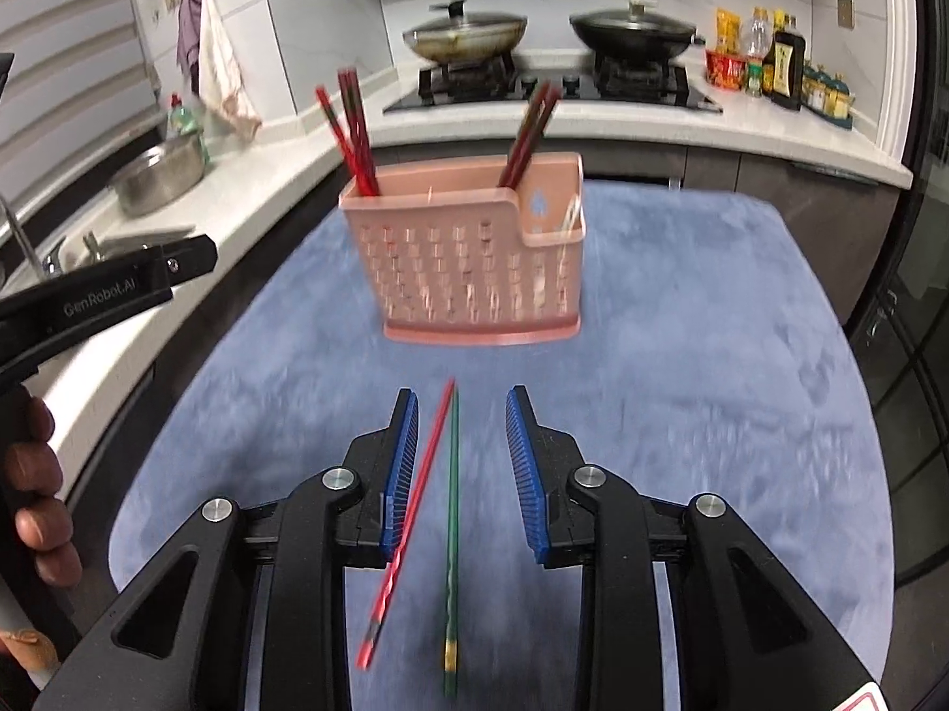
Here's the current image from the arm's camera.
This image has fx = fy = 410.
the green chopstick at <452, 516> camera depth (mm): 250
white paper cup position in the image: Not in frame
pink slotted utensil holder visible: Yes
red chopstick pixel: <428, 464>
